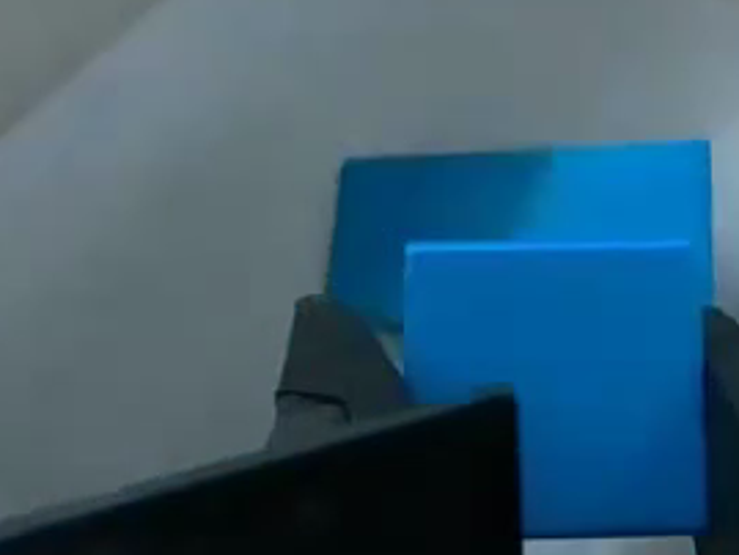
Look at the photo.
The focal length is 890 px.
What is the depth value of the blue cube near 559,375? (in cm) Just the number. Answer: 8.7
The spot at 59,391 is it farther from camera than the spot at 611,185? Write 1 for yes and 0 for no. Answer: 1
how much further back is the spot at 559,218 compared to the spot at 715,506
(in cm) Just the number. Answer: 5.6
I'm checking: the spot at 424,512 further than 4cm from the camera? Write 1 for yes and 0 for no. Answer: 1
What's the depth of the spot at 479,292 in this frame? (in cm) Just the number. Answer: 8.9
In this picture, how far from the camera is the spot at 564,443? (in cm) Just the number. Answer: 8.6
What distance is there between the spot at 59,391 and the blue cube near 559,375? (in cm) Just the number. Answer: 9.7
